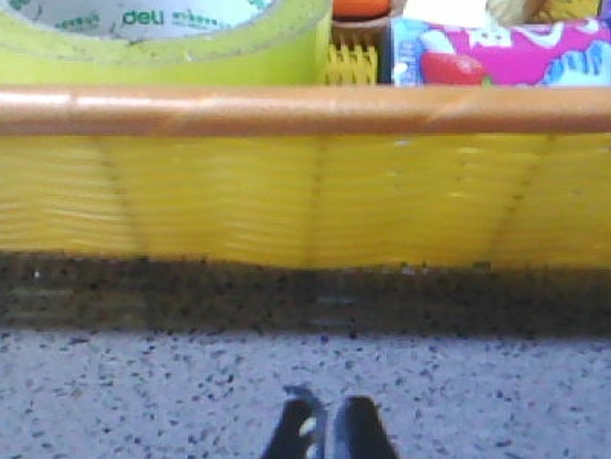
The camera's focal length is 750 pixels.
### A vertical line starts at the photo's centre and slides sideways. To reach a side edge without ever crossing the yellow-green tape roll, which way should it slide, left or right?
right

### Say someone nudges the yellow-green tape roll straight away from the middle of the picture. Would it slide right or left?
left

